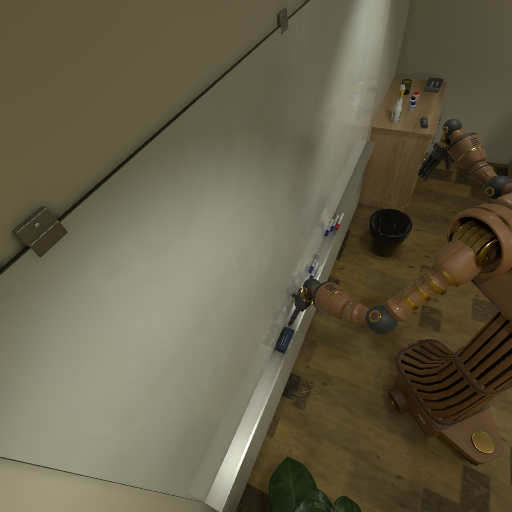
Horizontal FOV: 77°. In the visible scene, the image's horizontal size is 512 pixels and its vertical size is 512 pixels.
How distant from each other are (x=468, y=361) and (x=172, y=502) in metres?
1.230

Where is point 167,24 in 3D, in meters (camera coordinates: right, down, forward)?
(-0.118, -0.309, 0.431)

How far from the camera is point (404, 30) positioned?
9.279 ft

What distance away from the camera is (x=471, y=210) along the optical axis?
90.5cm

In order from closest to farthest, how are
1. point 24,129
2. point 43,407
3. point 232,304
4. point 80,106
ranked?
point 24,129, point 80,106, point 43,407, point 232,304

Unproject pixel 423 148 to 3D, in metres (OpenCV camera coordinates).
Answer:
(1.292, -0.829, 2.491)

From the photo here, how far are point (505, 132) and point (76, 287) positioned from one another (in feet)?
12.828

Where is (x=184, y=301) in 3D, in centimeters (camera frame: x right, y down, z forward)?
(-14.4, 9.2, 64.9)

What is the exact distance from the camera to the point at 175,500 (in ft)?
3.009

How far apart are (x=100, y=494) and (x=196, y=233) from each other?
19.75 inches

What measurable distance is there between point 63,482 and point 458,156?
1.677 meters

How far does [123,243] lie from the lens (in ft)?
1.491

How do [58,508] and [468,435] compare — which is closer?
[58,508]

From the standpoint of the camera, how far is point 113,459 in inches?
22.59

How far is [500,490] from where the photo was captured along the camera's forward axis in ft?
5.489

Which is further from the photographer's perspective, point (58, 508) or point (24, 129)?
point (58, 508)

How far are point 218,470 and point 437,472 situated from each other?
1.301 m

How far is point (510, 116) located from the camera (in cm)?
295.6

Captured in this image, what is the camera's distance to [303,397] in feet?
6.773

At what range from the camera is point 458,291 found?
242.4 centimetres

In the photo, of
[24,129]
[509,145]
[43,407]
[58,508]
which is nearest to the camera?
[24,129]

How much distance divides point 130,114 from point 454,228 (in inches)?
38.35

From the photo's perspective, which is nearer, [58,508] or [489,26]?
[58,508]
